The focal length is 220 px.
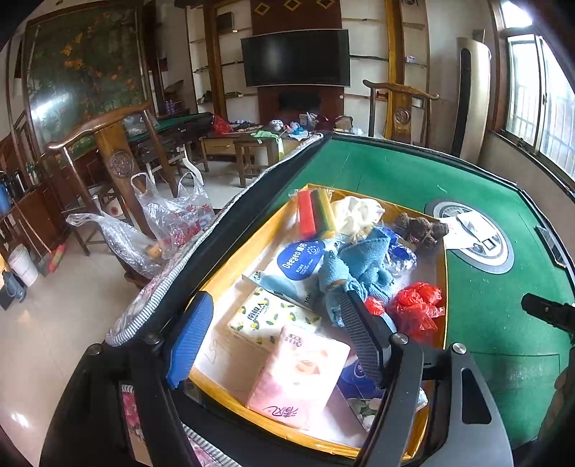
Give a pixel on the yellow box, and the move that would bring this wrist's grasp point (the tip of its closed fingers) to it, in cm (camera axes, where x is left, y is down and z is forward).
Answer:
(441, 251), offset (-21.3, -1.6, 9.8)

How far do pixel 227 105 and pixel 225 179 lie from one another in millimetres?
1303

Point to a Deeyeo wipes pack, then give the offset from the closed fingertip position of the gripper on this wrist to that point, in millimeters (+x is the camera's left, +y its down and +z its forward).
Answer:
(300, 260), offset (-27, -8, 119)

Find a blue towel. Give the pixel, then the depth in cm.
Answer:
(363,262), 21.6 cm

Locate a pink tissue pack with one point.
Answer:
(300, 377)

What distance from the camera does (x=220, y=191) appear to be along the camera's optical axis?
2.027 meters

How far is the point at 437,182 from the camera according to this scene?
0.449 m

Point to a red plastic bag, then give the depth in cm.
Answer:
[416, 308], 16.8 cm

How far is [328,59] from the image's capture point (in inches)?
69.22

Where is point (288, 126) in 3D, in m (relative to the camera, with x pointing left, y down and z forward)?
(-0.140, -1.302, 2.396)

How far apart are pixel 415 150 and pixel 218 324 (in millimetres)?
788

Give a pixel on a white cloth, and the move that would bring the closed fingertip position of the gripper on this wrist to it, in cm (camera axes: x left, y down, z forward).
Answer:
(355,211), offset (-10.6, -6.9, 15.4)

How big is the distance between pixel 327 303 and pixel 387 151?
0.619 metres

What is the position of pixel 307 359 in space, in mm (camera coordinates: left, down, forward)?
(-22, 87, 141)

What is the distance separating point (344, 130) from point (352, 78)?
2.097 feet

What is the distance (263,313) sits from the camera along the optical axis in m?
0.195

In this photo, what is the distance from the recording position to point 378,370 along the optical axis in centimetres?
6.1

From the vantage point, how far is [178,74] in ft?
7.897

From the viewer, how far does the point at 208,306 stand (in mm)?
107

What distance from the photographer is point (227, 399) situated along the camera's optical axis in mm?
128

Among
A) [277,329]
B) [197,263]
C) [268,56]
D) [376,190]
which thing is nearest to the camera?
[277,329]

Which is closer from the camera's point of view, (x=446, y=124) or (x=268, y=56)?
(x=446, y=124)

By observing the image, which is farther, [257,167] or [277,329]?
[257,167]
